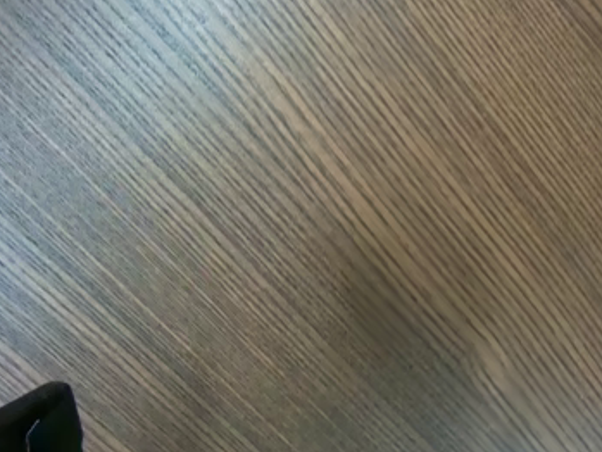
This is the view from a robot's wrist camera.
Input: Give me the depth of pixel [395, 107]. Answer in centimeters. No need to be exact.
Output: 17 cm
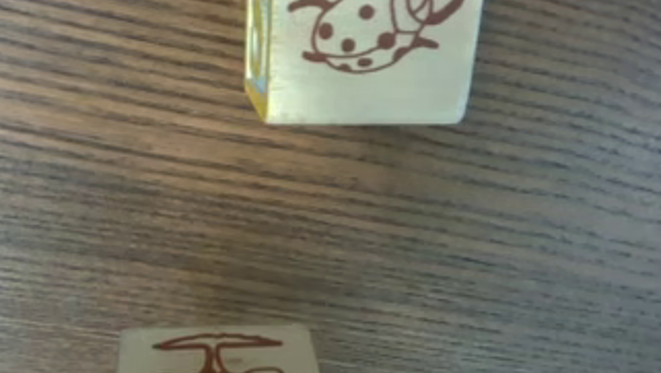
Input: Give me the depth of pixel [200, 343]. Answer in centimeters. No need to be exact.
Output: 10 cm
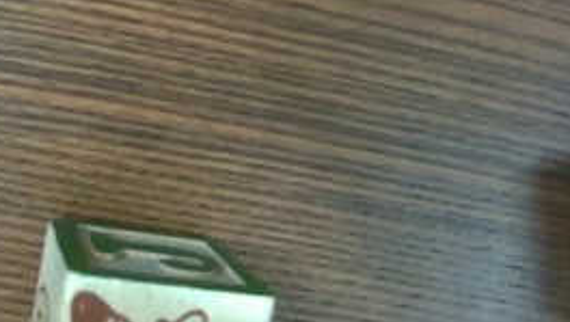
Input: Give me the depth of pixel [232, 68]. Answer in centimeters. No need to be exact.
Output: 12 cm
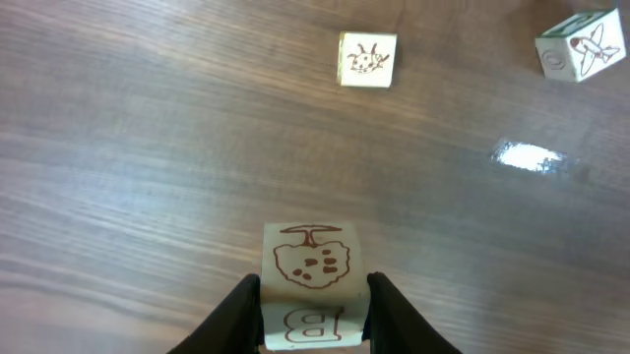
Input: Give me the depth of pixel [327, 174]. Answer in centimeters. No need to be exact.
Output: 25 cm
